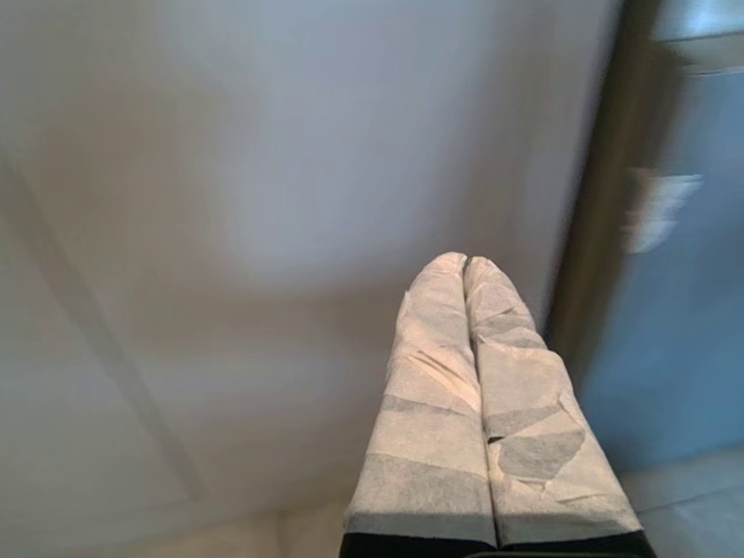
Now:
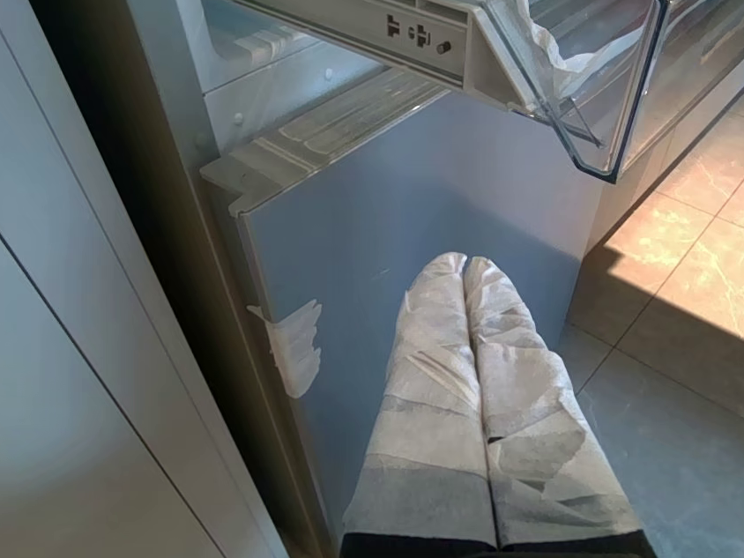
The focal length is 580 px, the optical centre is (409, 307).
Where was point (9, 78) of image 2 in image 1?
out of view
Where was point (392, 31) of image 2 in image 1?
out of view
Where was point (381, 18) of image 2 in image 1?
out of view
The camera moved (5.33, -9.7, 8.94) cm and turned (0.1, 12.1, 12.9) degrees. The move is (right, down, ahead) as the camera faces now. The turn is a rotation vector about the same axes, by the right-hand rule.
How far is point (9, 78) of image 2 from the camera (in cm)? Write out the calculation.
Match in image 1: out of view, so can't triangulate
Depth ≈ 27.0 cm
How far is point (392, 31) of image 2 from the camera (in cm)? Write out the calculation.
Match in image 1: out of view, so can't triangulate
Depth ≈ 28.1 cm
